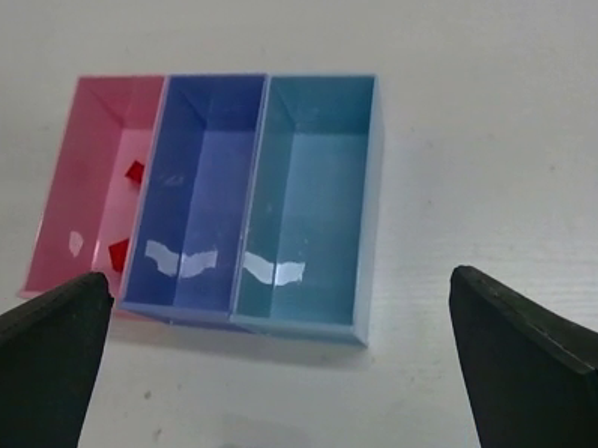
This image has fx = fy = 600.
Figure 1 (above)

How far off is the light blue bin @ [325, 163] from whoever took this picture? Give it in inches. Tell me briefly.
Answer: It's roughly 17.4 inches from the lens.
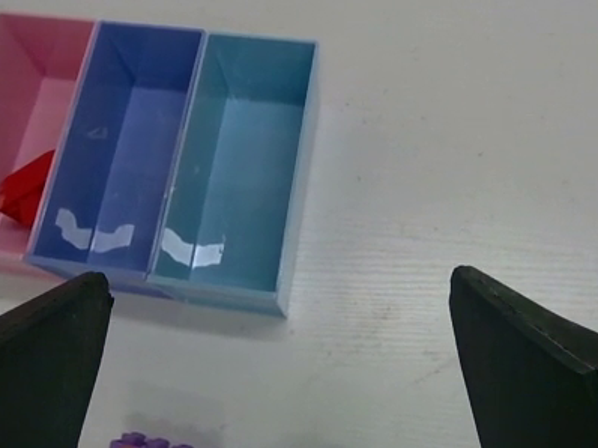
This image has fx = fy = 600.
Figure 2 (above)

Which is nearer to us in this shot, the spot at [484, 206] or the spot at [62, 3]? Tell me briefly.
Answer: The spot at [484, 206] is nearer the lens.
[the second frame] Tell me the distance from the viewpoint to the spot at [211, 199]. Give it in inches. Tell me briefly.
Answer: It's 16.4 inches away.
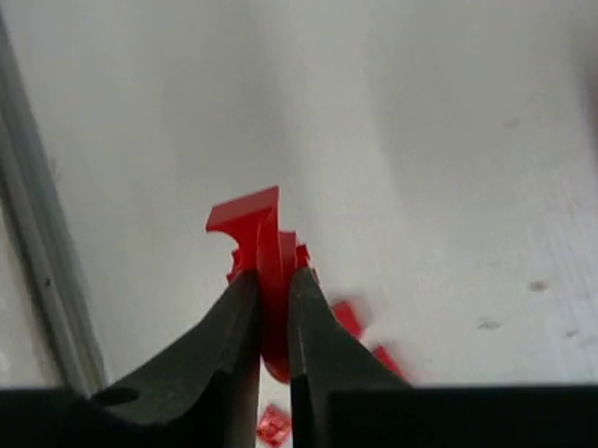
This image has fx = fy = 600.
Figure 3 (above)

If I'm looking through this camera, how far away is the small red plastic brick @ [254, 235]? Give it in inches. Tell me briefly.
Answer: It's 5.8 inches away.
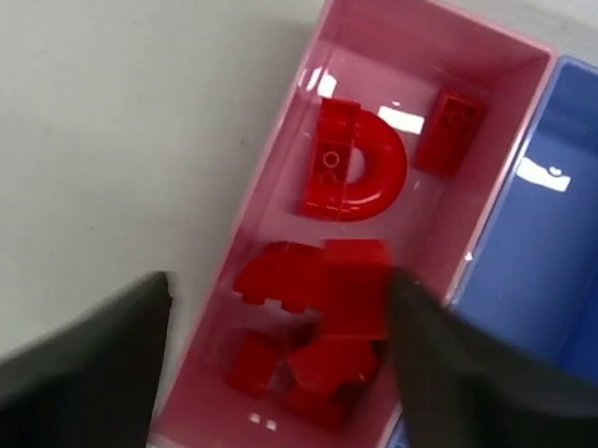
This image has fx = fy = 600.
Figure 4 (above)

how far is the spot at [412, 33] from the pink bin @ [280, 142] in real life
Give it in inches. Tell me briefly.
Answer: Looks like 2.5 inches.
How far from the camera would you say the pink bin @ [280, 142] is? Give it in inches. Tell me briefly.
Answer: Roughly 8.0 inches from the viewpoint.
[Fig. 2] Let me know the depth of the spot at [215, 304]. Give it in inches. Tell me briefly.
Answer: Estimated at 15.1 inches.
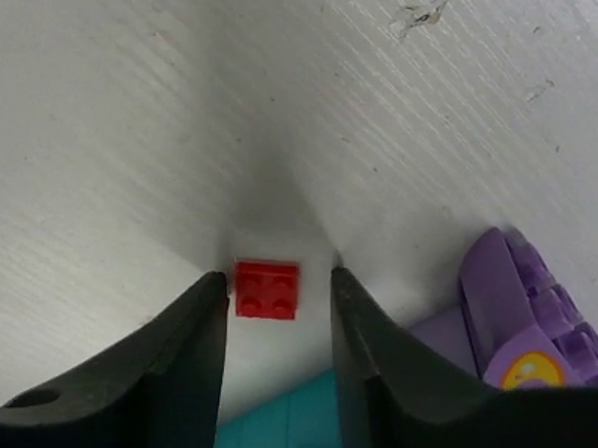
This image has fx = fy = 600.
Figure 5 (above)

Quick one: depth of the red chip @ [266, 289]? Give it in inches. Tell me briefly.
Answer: The camera is 5.9 inches from the red chip @ [266, 289].
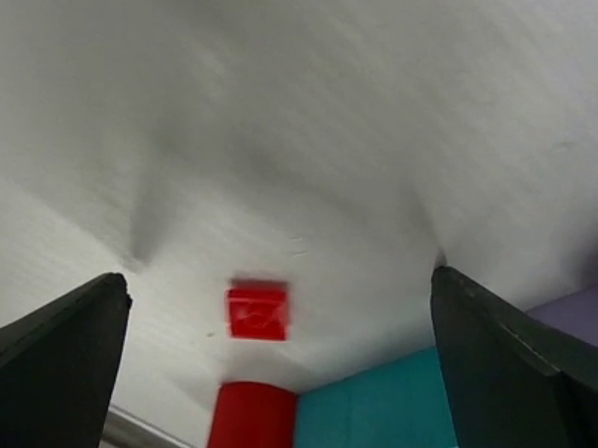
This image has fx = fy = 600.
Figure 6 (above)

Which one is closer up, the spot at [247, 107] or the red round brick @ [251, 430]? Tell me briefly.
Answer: Pretty sure it's the spot at [247, 107].
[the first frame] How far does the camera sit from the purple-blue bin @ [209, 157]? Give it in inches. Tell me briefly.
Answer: Around 18.3 inches.
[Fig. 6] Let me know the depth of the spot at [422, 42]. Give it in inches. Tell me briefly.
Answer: I'd say 4.4 inches.
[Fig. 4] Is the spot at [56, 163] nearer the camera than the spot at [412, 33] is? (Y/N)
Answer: N
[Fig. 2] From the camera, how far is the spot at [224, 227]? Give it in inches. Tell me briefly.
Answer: 16.1 inches or so.
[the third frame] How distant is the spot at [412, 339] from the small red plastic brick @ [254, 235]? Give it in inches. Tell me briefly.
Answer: About 5.5 inches, straight-line.
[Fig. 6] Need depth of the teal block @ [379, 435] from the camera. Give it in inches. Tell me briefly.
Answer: Estimated at 6.0 inches.
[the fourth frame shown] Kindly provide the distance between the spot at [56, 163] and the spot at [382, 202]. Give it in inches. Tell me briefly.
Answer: Around 5.7 inches, point to point.
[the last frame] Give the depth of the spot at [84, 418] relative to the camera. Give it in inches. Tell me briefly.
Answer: Roughly 4.7 inches from the viewpoint.
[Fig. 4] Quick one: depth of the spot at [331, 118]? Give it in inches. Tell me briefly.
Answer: Somewhere near 9.4 inches.
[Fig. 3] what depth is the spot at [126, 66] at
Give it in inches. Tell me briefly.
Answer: Roughly 10.7 inches from the viewpoint.
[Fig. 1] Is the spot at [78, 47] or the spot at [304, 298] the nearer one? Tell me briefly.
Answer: That's the spot at [304, 298].
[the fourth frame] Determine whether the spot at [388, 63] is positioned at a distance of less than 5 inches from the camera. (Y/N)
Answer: N
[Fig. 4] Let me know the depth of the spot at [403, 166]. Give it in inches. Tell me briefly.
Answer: 9.6 inches or so.
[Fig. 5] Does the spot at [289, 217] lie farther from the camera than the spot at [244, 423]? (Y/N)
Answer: N
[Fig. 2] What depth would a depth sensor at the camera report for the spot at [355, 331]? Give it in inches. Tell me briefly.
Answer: 15.3 inches or so.
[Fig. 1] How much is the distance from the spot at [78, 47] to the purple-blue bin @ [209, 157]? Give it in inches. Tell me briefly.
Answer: That's roughly 7.3 inches.
